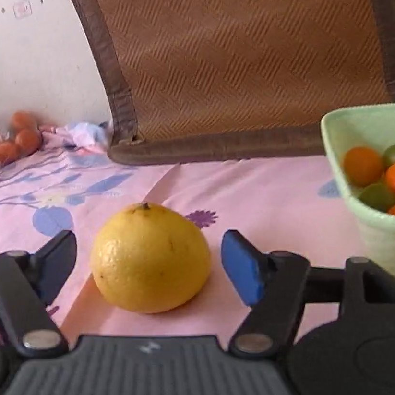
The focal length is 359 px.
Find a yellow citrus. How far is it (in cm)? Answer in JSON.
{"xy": [151, 257], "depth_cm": 16.6}
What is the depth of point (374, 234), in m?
0.143
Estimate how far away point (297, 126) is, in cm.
34.7
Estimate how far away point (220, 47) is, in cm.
39.3
